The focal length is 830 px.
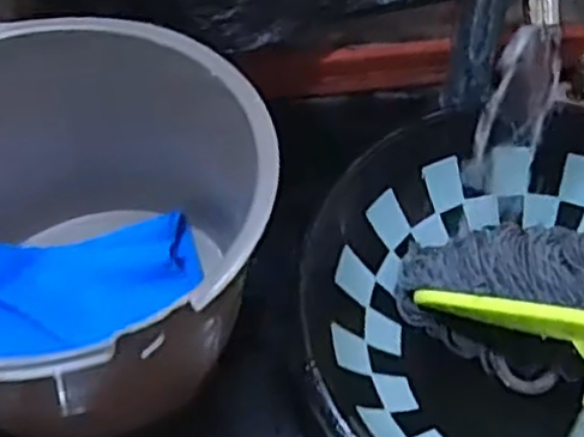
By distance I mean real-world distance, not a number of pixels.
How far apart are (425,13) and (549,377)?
36.3 centimetres

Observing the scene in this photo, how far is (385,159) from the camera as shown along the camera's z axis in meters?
0.733

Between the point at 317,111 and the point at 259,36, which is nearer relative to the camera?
the point at 259,36

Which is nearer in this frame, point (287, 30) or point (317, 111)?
point (287, 30)

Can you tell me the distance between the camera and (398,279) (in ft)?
2.390

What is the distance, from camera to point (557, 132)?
0.756 metres

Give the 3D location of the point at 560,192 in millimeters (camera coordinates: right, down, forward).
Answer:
(255, -24, 768)

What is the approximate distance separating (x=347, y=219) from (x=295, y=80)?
187 millimetres

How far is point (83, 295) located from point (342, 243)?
200 mm

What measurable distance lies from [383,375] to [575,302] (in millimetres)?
173

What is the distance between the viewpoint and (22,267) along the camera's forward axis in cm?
69.3

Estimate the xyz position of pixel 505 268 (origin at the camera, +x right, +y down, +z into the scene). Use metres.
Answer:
(0.163, 0.040, 0.631)

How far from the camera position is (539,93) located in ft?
2.055

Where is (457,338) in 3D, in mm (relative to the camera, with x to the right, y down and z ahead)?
(144, 105, 725)

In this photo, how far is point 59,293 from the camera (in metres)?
0.691

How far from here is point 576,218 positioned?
0.767 m

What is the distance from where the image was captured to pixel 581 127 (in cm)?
74.6

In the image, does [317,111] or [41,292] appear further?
[317,111]

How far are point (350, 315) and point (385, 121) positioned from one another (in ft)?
0.718

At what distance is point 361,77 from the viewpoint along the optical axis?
0.825 meters

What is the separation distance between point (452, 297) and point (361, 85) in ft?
0.848
